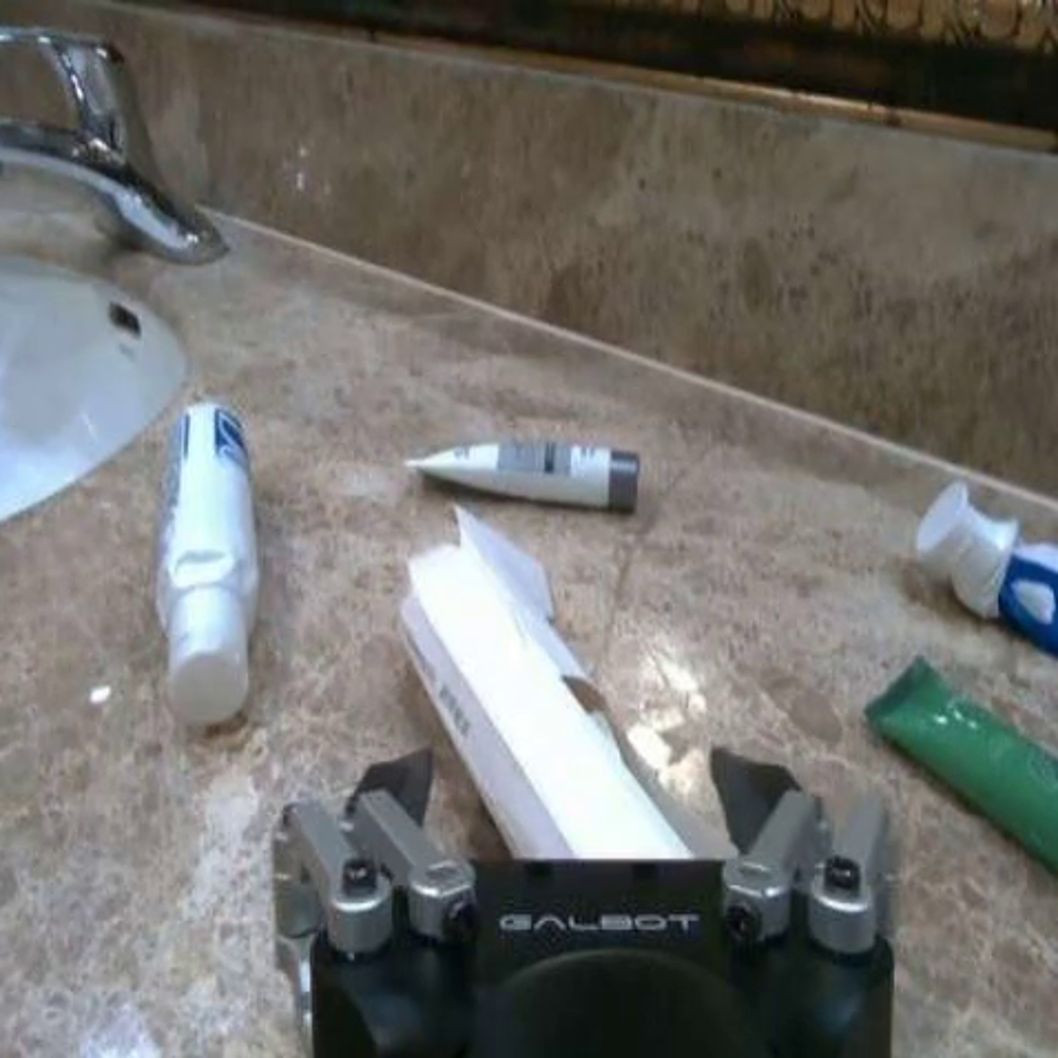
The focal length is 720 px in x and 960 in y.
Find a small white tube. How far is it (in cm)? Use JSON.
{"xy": [209, 576], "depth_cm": 26.9}
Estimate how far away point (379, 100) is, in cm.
52.1
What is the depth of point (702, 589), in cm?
32.6
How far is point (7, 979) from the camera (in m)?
0.21
